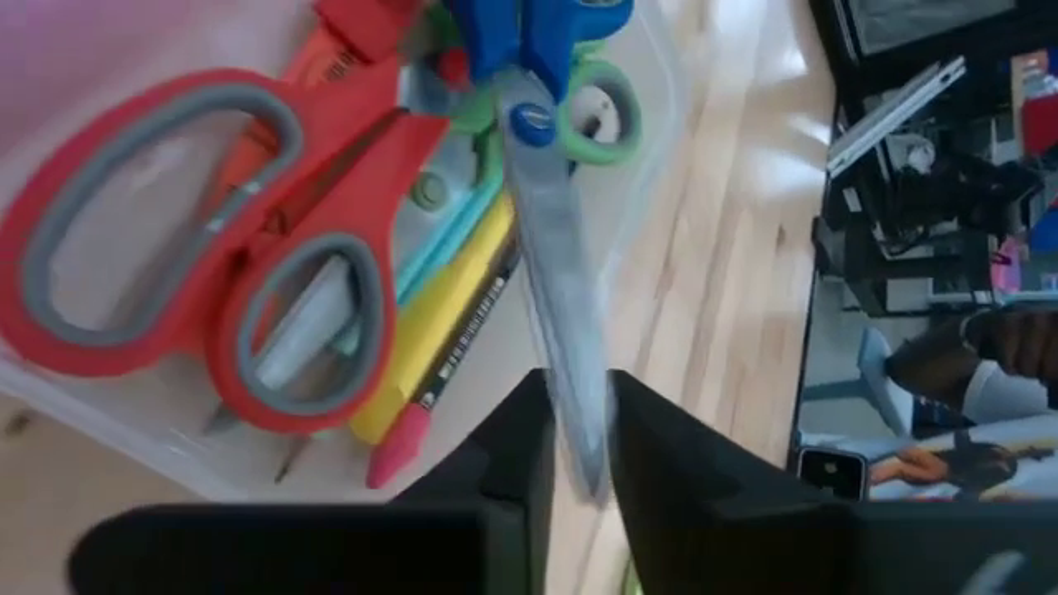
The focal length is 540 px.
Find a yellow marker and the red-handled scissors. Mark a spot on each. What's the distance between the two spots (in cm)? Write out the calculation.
Yellow marker: at (427, 321), depth ≈ 14.8 cm
Red-handled scissors: at (339, 121), depth ≈ 12.4 cm
Gap across the image ≈ 5.0 cm
Depth gap = 14.8 - 12.4 = 2.4 cm
Total distance = √(gap across the image² + depth gap²) = √(5.0² + 2.4²) = 5.5 cm
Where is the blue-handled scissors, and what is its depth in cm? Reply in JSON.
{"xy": [519, 57], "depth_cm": 12.8}
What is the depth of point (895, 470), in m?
0.85
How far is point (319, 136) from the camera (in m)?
0.12
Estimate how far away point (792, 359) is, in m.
0.42
